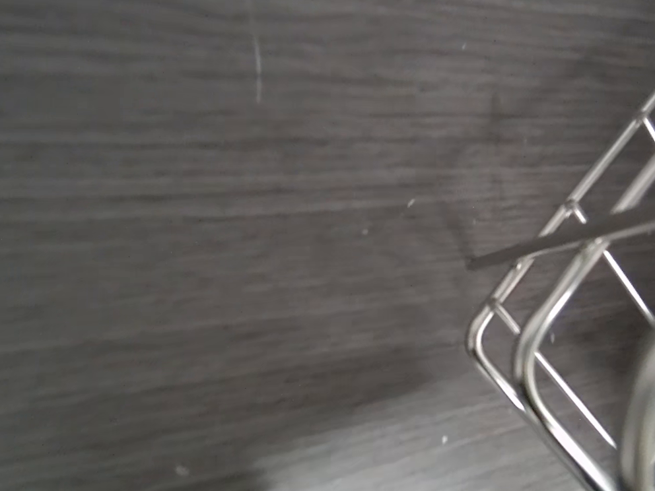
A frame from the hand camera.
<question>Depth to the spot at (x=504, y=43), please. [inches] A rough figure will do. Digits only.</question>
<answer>5</answer>
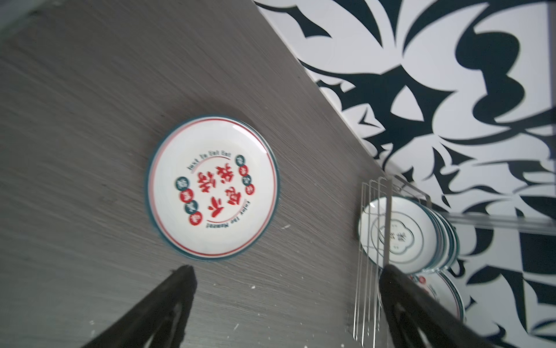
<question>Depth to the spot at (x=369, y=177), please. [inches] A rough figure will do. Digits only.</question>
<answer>25</answer>
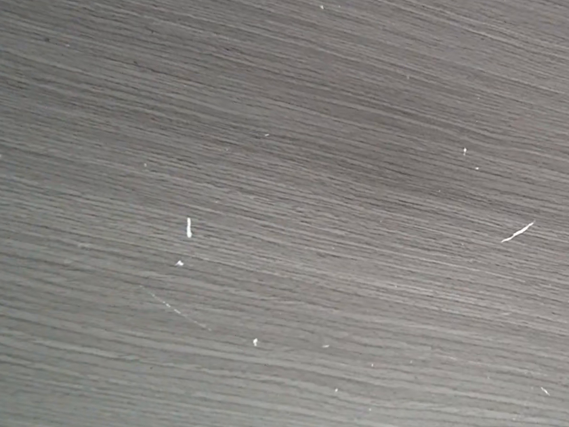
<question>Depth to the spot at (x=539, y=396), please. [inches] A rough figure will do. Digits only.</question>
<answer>9</answer>
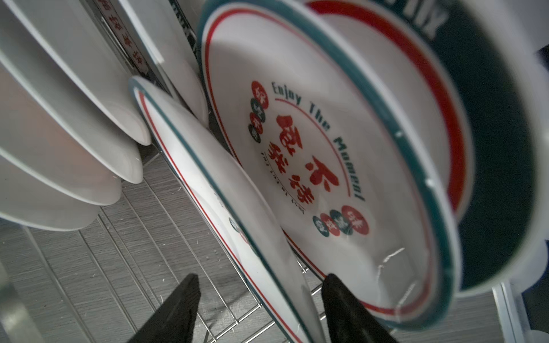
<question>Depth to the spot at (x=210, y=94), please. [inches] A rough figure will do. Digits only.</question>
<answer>6</answer>
